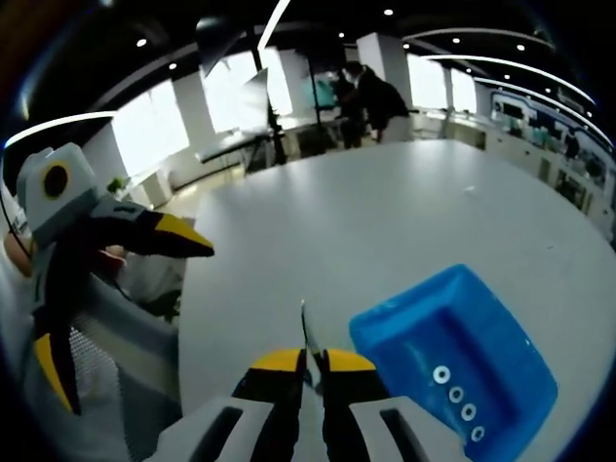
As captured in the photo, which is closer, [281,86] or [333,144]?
[333,144]

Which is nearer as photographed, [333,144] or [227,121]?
[333,144]

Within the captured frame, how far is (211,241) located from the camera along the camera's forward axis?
355mm

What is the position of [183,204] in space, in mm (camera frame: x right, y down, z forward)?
(-1883, -439, 2721)

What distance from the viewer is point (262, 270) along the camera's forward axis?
0.27m

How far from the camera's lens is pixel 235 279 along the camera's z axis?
0.26 meters

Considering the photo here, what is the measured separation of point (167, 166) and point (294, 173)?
3932mm

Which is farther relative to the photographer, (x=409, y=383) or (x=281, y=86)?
(x=281, y=86)

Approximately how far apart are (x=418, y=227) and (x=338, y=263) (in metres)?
0.14

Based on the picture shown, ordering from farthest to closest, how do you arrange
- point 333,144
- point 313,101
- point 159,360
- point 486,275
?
point 333,144
point 313,101
point 486,275
point 159,360

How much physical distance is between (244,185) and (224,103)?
359.5 cm

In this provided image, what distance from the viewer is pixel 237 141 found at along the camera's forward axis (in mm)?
671

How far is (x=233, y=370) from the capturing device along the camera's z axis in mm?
156

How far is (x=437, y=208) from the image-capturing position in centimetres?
32.3

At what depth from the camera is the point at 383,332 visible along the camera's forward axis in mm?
152

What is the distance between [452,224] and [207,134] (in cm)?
406.2

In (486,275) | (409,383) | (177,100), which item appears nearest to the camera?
(409,383)

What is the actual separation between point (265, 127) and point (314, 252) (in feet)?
1.80

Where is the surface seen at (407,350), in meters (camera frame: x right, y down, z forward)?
(0.089, 0.104, 0.145)

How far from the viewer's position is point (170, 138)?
2.98 metres

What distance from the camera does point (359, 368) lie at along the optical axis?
71 mm

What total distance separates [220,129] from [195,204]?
1688 millimetres

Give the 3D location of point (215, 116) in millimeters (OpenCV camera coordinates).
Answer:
(-1690, -2146, 3124)
